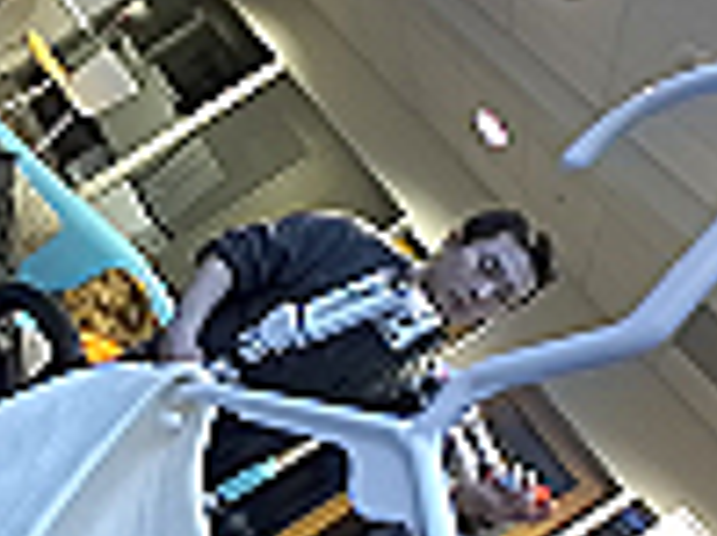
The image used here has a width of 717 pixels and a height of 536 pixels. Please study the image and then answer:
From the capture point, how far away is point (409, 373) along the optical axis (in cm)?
116.2

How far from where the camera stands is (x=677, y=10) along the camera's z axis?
238.6cm

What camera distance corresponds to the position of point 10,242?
1.544 meters

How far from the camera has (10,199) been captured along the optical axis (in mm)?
1511

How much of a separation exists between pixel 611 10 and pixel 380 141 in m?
1.650

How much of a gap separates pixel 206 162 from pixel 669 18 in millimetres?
2734

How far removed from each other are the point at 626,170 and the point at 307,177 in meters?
1.873

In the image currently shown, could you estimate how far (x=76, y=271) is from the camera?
1857 mm

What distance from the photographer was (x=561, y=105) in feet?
10.023

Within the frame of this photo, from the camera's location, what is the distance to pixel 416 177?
3.974 m

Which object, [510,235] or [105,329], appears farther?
[105,329]

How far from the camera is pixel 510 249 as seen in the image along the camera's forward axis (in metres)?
1.211

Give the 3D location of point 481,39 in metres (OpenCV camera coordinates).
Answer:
(0.586, -1.097, 3.198)

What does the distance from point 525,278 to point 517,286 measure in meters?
0.019

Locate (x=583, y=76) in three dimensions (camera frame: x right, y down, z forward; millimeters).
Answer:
(973, -838, 2937)

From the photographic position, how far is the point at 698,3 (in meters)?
2.305

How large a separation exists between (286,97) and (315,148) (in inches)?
15.56

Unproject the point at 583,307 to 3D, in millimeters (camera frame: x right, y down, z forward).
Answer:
(1262, 227, 3790)

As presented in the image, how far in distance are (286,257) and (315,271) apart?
0.058 meters
